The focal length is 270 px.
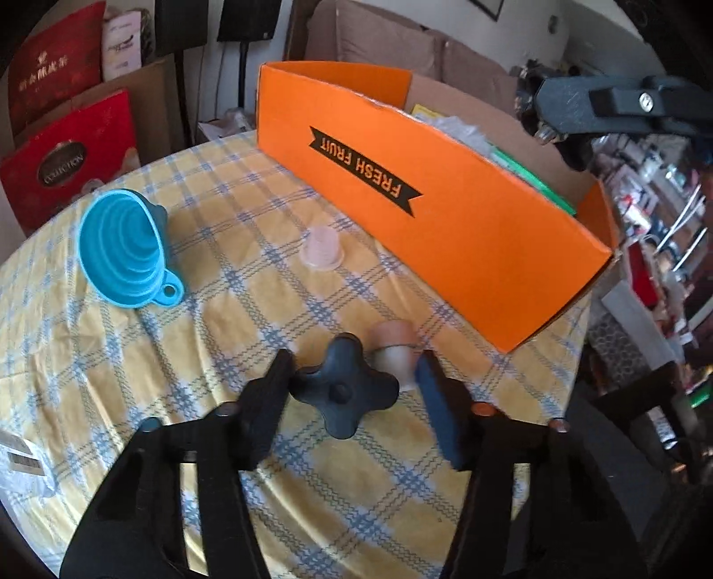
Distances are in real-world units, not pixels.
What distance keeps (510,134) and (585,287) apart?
27.9 centimetres

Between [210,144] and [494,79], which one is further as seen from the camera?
[494,79]

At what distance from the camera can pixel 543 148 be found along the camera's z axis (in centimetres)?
24.5

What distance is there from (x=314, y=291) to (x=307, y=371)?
6.0 cm

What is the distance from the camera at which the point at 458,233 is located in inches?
5.15

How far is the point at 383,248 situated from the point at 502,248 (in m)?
0.087

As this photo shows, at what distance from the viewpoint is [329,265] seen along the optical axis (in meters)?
0.165

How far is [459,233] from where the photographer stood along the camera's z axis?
13.1 cm

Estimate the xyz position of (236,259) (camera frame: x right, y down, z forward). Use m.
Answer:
(-0.071, -0.017, 0.156)

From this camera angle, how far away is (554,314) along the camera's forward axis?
10.9 centimetres

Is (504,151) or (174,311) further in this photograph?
(504,151)

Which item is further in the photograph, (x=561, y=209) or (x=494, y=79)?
(x=494, y=79)

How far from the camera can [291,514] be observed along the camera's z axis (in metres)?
0.082

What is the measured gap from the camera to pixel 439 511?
8.9 cm

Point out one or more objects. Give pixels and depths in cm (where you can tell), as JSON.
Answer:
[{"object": "box", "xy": [446, 223], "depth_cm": 13.4}, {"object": "clear pinkish cap", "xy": [321, 252]}, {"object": "blue funnel", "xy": [125, 250], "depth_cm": 12.8}, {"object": "yellow checked tablecloth", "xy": [147, 365], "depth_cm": 10.5}, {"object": "tan cap", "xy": [395, 350], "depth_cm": 11.9}]

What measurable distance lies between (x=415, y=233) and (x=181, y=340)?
0.465ft

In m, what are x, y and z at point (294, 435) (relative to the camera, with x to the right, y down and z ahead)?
(-0.026, 0.064, 0.105)

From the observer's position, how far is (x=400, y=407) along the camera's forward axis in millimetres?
121
